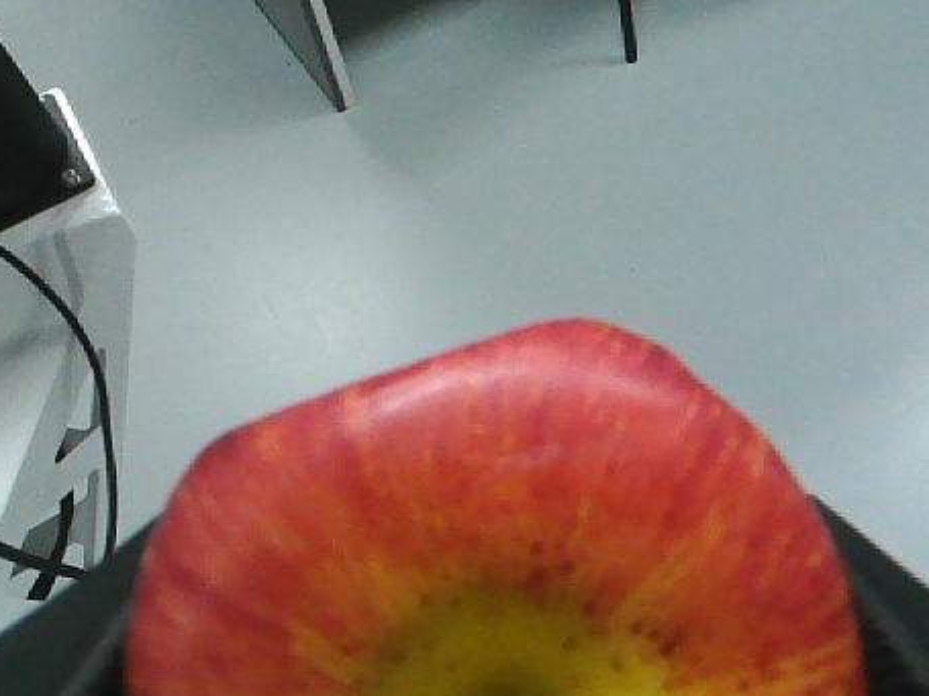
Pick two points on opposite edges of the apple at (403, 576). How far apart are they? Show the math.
True size ≈ 6.3 cm
Opposite edges: (141, 576), (844, 576)
Apparent size = 844 − 141 = 703 px
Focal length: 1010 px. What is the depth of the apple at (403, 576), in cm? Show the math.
Depth = focal length × true size / apparent size = 1010 × 6.3 / 703 = 9.1 cm
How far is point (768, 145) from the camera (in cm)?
151.0
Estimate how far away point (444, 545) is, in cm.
8.7
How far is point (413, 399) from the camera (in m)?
0.092
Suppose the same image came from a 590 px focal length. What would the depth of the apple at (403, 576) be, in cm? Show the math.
Depth = focal length × true size / apparent size = 590 × 6.3 / 703 = 5.3 cm
